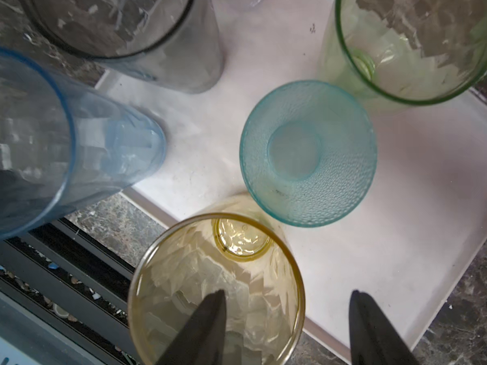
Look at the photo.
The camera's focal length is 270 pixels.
Question: What's the approach-axis offset to the teal tumbler at pixel <308, 152> from the fingertips? Measure in centimetres.
Answer: Around 8 cm

Question: alignment move for the teal tumbler at pixel <308, 152>? Measure in centimetres.
Answer: Right: 1 cm / up: 2 cm

Question: The tray at pixel <425, 195> is to the right of the end effector, true? Reply YES or NO.
Answer: YES

